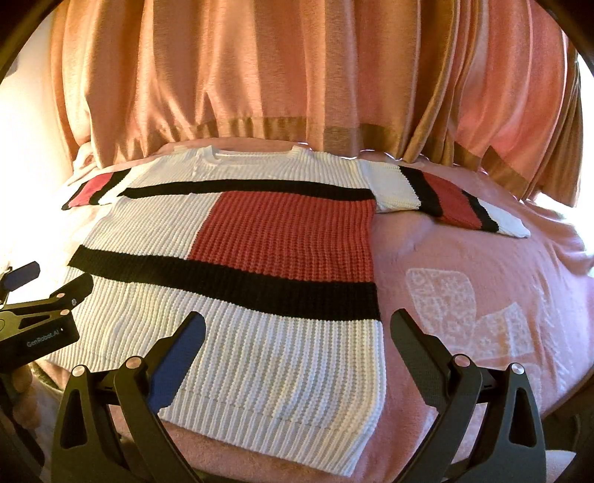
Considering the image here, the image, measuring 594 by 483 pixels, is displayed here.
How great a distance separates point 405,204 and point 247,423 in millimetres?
368

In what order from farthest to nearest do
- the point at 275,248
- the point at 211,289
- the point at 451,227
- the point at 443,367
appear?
1. the point at 451,227
2. the point at 275,248
3. the point at 211,289
4. the point at 443,367

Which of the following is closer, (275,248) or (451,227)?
(275,248)

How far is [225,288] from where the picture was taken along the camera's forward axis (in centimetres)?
22.3

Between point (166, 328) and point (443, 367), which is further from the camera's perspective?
point (166, 328)

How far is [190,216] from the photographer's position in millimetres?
306

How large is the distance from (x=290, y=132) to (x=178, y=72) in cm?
34.2

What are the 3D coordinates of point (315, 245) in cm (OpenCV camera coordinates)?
(2.4, 0.1, 27.3)

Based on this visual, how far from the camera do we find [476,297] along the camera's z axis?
0.229m

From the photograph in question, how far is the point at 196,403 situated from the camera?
0.140m

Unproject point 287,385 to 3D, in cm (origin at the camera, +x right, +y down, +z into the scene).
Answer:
(-0.6, 11.4, 15.8)

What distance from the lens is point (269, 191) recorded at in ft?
1.177

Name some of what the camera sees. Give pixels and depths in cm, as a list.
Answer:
- pink blanket [464,297]: 23.1 cm

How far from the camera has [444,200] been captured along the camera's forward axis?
0.363 meters

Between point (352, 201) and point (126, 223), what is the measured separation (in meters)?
0.365

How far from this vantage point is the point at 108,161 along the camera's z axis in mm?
480

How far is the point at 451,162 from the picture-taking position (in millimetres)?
514

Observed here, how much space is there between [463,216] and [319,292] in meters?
0.331
